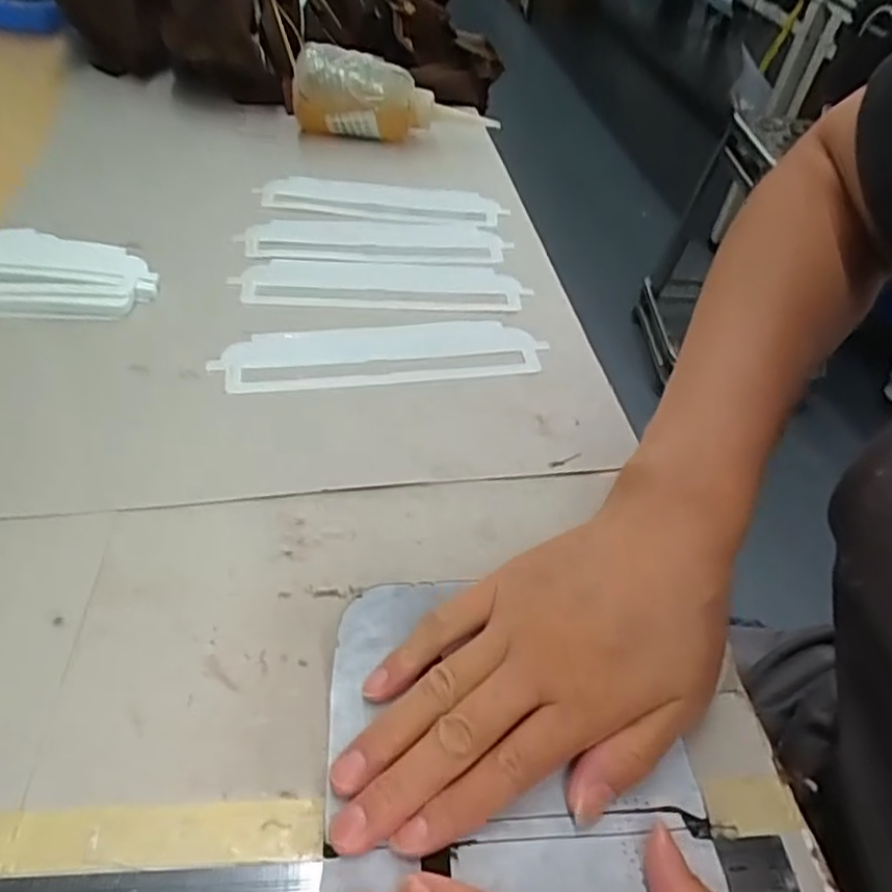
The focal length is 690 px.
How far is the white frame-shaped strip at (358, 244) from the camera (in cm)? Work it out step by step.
Edges: (242, 237), (505, 244)
Actual size: about 18.9 cm
Apparent size = sqrt((505 - 242)^2 + (244 - 237)^2) = 263 px
Depth = focal length * actual size / apparent size = 690 * 18.9 / 263 = 49.6 cm
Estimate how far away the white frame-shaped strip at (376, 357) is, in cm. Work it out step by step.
Edges: (207, 367), (545, 344)
Actual size: about 19.9 cm
Apparent size = sqrt((545 - 207)^2 + (367 - 344)^2) = 339 px
Depth = focal length * actual size / apparent size = 690 * 19.9 / 339 = 40.5 cm
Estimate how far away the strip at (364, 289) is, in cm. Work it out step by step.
Edges: (236, 282), (526, 291)
Actual size: about 19.2 cm
Apparent size = sqrt((526 - 236)^2 + (291 - 282)^2) = 290 px
Depth = focal length * actual size / apparent size = 690 * 19.2 / 290 = 45.7 cm
